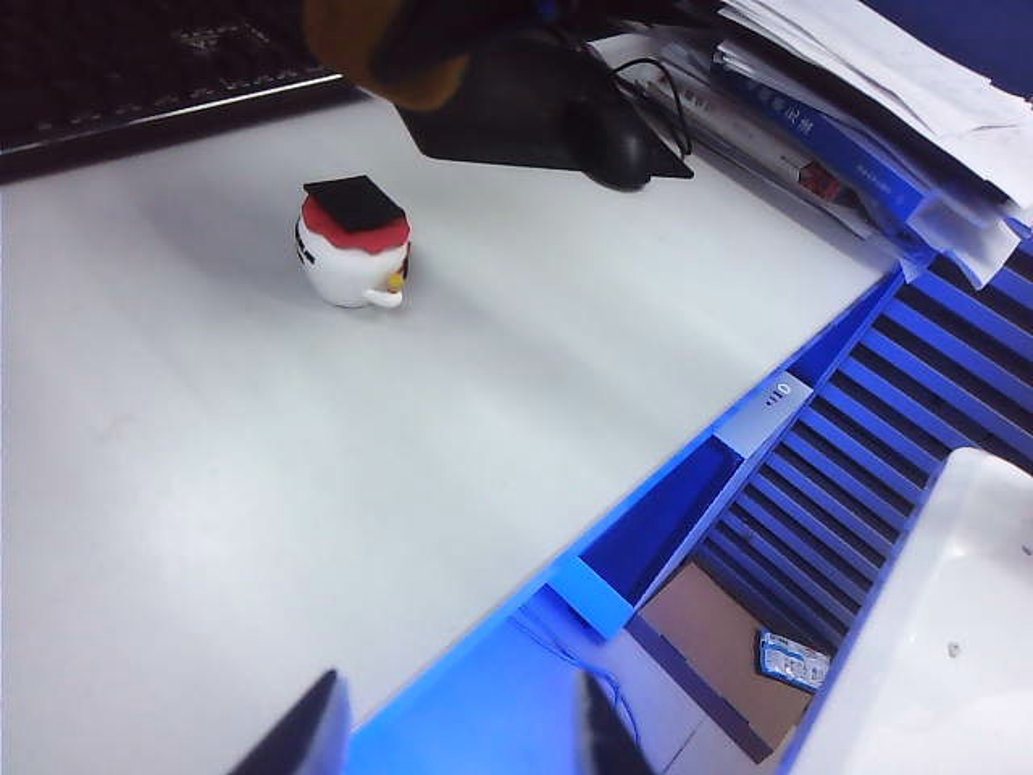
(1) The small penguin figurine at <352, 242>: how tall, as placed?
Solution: 54 mm
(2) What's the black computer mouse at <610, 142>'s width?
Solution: 68 mm
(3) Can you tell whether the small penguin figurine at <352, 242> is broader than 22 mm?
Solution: yes
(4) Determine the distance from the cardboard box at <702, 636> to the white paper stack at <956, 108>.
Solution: 887 mm
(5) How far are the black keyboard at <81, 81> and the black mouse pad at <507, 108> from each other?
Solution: 323 mm
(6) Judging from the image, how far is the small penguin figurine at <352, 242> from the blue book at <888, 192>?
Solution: 474 mm
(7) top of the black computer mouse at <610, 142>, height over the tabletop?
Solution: 35 mm
